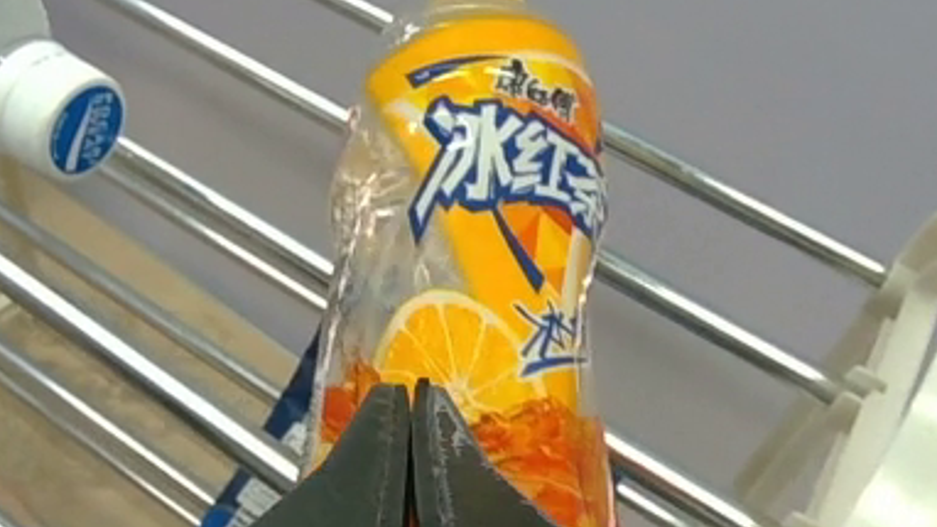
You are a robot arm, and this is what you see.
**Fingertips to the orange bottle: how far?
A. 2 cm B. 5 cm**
B.

